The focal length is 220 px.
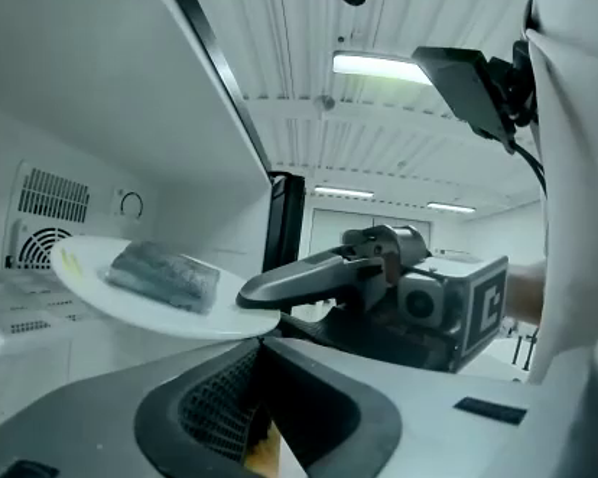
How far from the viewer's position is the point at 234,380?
0.265 ft

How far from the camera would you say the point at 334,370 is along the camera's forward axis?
7.6 centimetres

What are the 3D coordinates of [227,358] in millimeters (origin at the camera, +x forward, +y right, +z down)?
(82, -29, 51)

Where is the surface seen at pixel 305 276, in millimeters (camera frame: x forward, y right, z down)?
(150, 5, 26)

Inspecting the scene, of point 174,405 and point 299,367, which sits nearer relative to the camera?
point 174,405

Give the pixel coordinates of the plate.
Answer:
(109, 289)

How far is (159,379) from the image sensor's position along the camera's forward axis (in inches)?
2.35

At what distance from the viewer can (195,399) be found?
59mm

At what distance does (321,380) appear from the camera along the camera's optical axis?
70 mm

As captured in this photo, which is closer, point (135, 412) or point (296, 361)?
point (135, 412)

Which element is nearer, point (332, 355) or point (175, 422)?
point (175, 422)

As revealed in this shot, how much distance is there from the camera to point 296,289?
146 millimetres

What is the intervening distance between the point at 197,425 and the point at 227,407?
0.74 inches

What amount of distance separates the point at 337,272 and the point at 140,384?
135 mm

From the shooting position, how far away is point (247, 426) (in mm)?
89

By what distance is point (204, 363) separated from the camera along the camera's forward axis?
0.249ft

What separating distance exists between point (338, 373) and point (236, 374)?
4.3 cm

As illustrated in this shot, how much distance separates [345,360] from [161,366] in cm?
7.4
